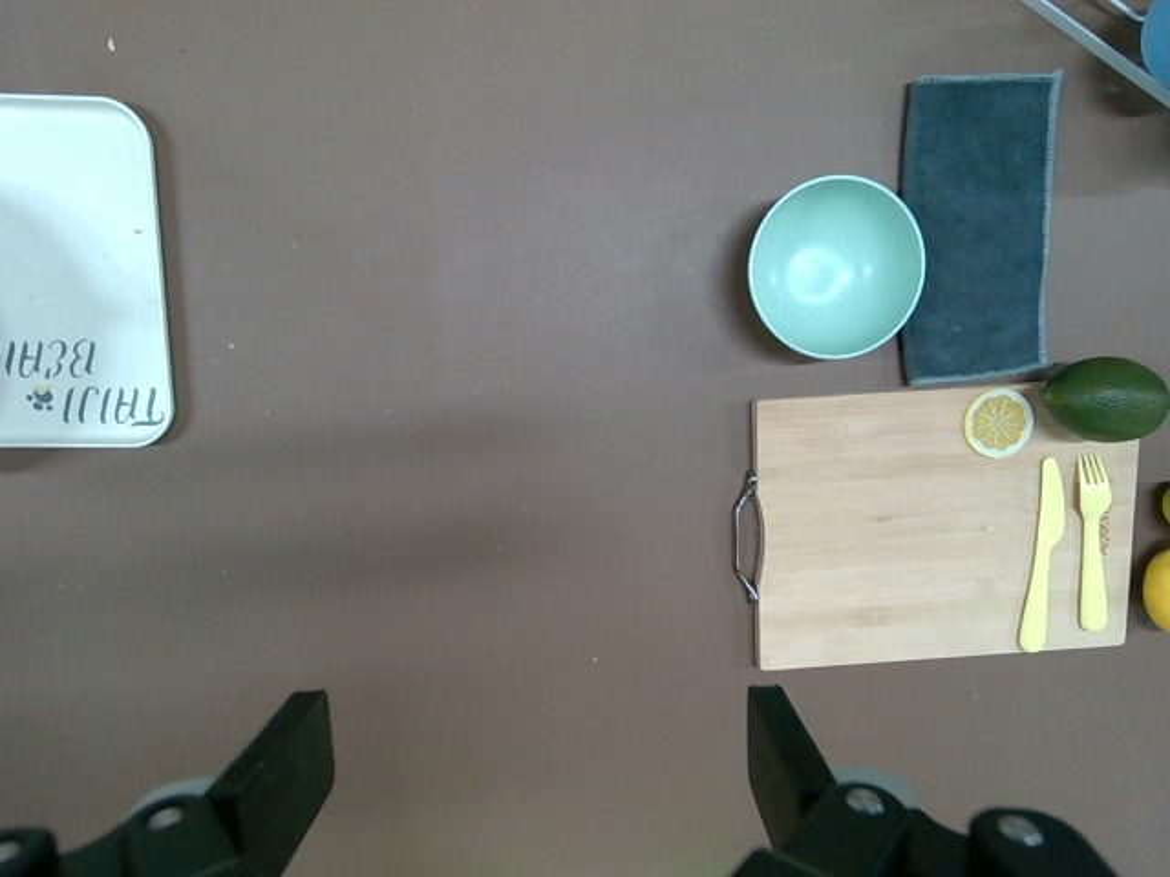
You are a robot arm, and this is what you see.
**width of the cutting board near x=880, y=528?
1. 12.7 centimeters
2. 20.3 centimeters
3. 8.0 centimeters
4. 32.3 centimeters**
4

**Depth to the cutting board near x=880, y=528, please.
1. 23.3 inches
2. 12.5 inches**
1

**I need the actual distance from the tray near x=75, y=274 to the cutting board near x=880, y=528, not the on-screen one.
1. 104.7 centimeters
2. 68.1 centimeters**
2

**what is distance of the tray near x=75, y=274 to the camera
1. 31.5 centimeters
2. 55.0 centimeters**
2

